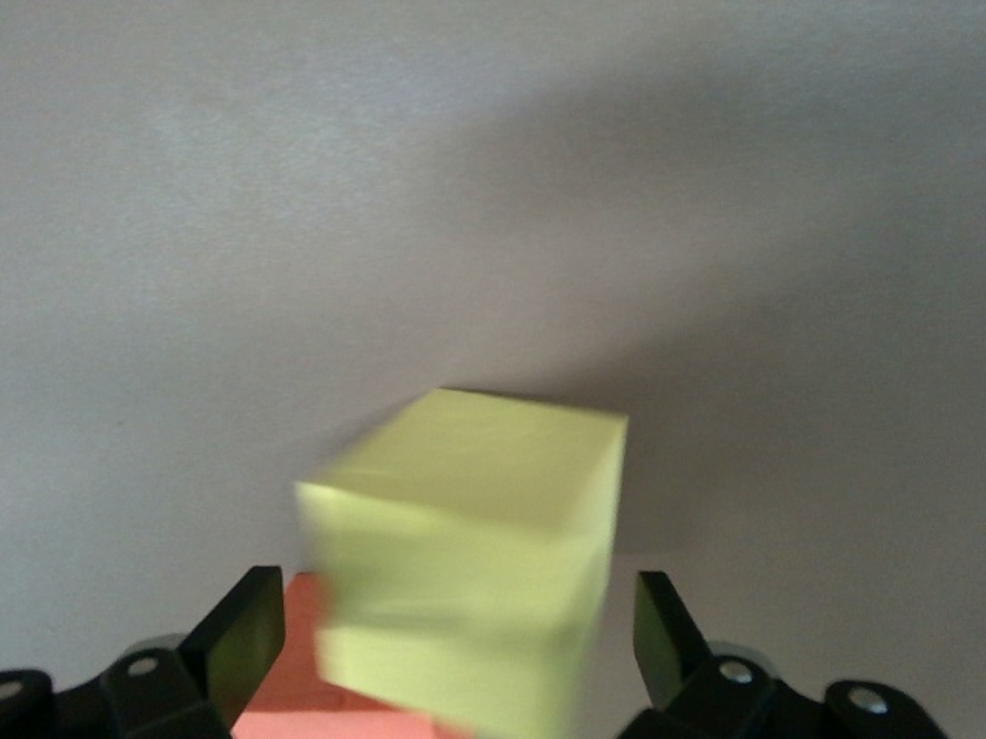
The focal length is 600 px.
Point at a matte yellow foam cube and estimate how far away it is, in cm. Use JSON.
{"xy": [459, 527], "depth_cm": 12.3}
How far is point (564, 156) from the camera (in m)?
0.160
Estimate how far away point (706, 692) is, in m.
0.099
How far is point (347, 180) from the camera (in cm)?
16.7
